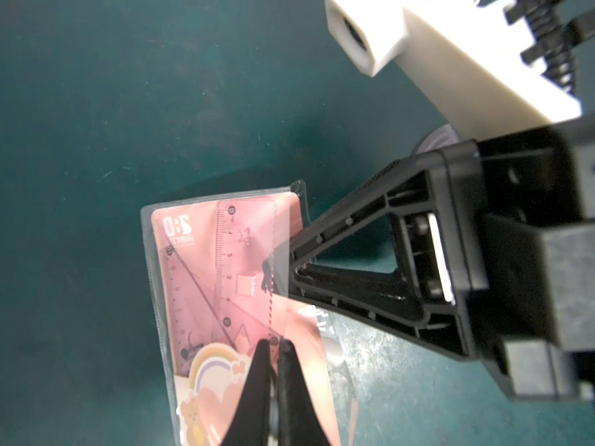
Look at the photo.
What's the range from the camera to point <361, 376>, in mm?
About 149 millimeters
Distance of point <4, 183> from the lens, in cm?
About 11.0 centimeters
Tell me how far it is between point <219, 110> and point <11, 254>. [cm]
About 12.4 centimeters
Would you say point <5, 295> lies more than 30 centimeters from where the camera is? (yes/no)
No
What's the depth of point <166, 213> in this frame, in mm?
About 122 millimeters
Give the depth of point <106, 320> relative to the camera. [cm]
About 11.7 centimeters
